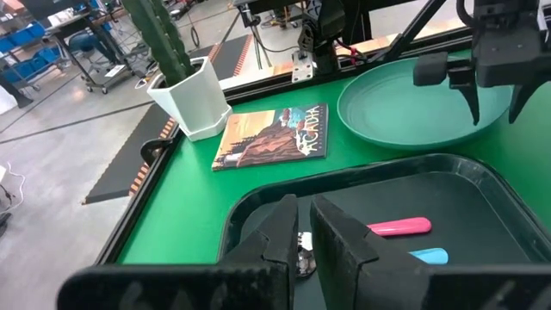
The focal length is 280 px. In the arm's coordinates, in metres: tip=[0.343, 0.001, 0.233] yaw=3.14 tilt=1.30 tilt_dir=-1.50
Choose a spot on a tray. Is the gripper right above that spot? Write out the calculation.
Tray: at (444, 188)
Spot straight below the gripper: below the image
Gap right in the image ~ 0.148 m
Gap up in the image ~ 0.180 m
Image right, in the arm's axes = (cos(yaw), sin(yaw)) = (cos(3.14), sin(3.14)) = (-1.000, 0.002)
Image up, in the arm's axes = (-sin(yaw), cos(yaw)) = (-0.002, -1.000)
Move = gap right * image right + gap up * image up = 0.148 * (-1.000, 0.002) + 0.180 * (-0.002, -1.000) = (-0.148, -0.180) m
New position = tip + move = (0.343, 0.001) + (-0.148, -0.180) = (0.195, -0.179) m
Length of the move = sqrt((-0.148)**2 + (-0.180)**2) = 0.233 m
Lined up (within 0.02 m)? 0.233 >= 0.02, so no
